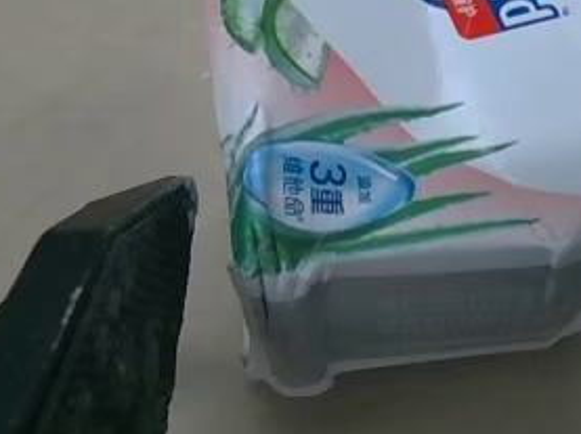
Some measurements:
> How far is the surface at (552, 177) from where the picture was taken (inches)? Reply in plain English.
The surface at (552, 177) has a depth from the camera of 3.4 inches.
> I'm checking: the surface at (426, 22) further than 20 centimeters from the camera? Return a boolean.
false
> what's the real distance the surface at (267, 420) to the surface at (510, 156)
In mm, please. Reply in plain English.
The actual distance between the surface at (267, 420) and the surface at (510, 156) is close to 50 millimeters.
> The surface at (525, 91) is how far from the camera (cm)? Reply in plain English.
The surface at (525, 91) has a depth from the camera of 9.1 centimeters.
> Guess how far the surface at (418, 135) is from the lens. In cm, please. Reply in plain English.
The surface at (418, 135) lies at roughly 9.0 centimeters from the camera.
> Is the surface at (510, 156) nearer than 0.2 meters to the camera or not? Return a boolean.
true
